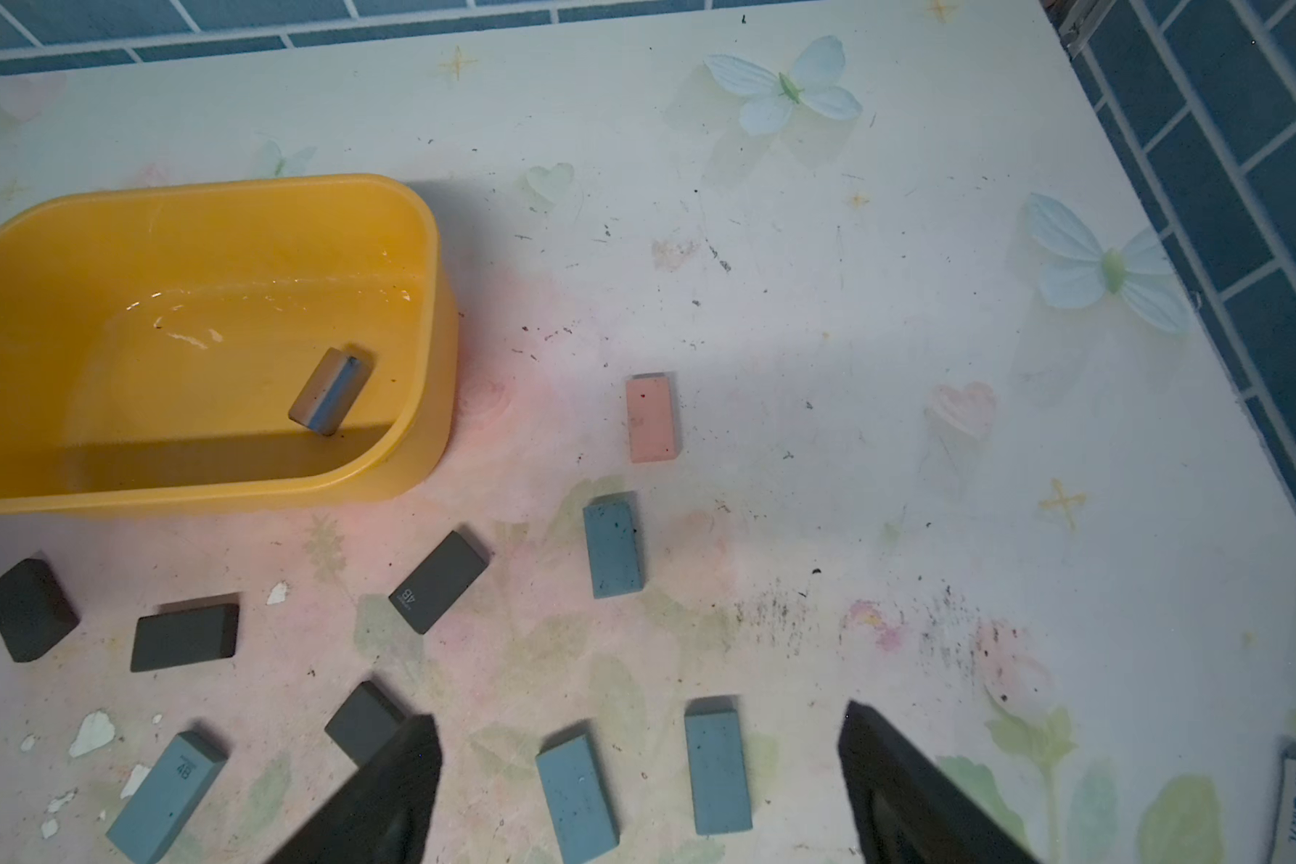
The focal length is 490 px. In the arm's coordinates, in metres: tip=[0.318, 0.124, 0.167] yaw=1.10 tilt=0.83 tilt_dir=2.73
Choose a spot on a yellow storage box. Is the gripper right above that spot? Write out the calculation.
Yellow storage box: pixel (140, 321)
Spot straight below the gripper: (646, 679)
Error right in the image ~ -0.318 m
Error up in the image ~ 0.189 m
Image right, in the arm's axes = (cos(yaw), sin(yaw)) = (cos(1.10), sin(1.10)) = (0.454, 0.891)
Image up, in the arm's axes = (-sin(yaw), cos(yaw)) = (-0.891, 0.454)
Move = error right * image right + error up * image up = -0.318 * (0.454, 0.891) + 0.189 * (-0.891, 0.454) = (-0.313, -0.198) m
Target = tip + move = (0.318, 0.124) + (-0.313, -0.198) = (0.005, -0.074) m
Distance to move = sqrt((-0.313)**2 + (-0.198)**2) = 0.370 m
Lined up (within 0.02 m)? 0.370 >= 0.02, so no
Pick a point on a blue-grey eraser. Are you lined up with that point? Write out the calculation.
Blue-grey eraser: pixel (145, 829)
Spot straight below the gripper: (646, 679)
Error right in the image ~ -0.226 m
Error up in the image ~ -0.060 m
Image right, in the arm's axes = (cos(yaw), sin(yaw)) = (cos(1.10), sin(1.10)) = (0.454, 0.891)
Image up, in the arm's axes = (-sin(yaw), cos(yaw)) = (-0.891, 0.454)
Move = error right * image right + error up * image up = -0.226 * (0.454, 0.891) + (-0.060) * (-0.891, 0.454) = (-0.049, -0.229) m
Target = tip + move = (0.318, 0.124) + (-0.049, -0.229) = (0.269, -0.105) m
Distance to move = sqrt((-0.049)**2 + (-0.229)**2) = 0.234 m
Lined up (within 0.02 m)? 0.234 >= 0.02, so no
